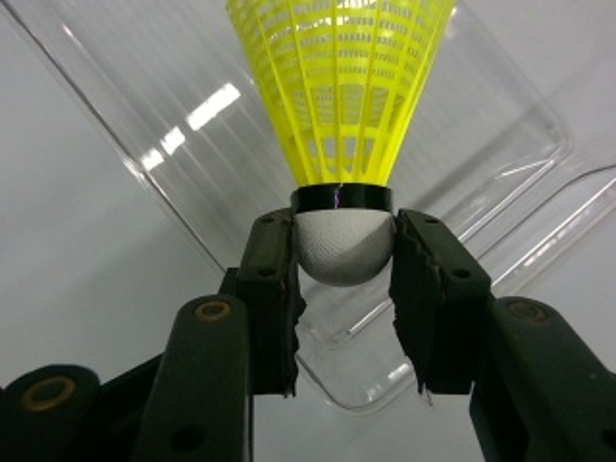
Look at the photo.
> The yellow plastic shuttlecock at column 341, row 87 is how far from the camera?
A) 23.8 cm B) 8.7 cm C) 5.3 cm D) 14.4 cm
B)
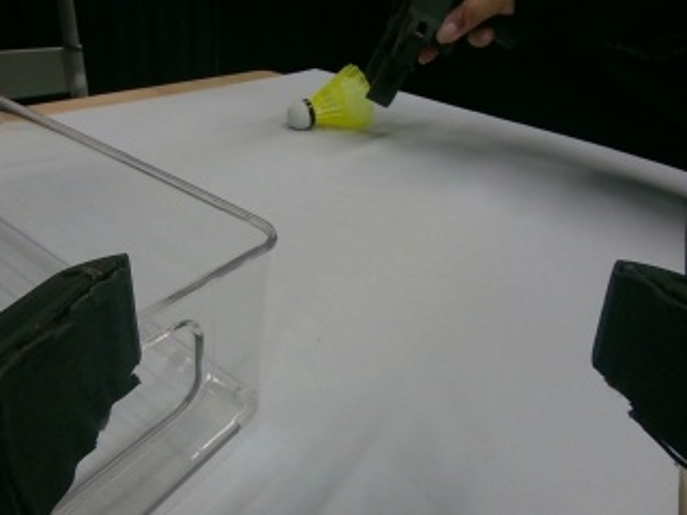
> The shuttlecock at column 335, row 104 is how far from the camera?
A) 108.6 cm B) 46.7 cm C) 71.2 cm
B)
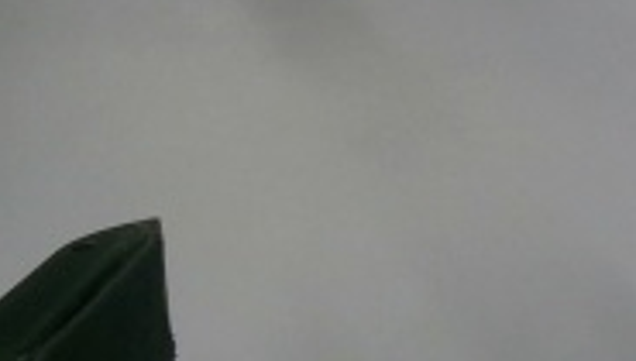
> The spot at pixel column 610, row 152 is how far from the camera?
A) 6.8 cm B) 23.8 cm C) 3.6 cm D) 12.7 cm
B)
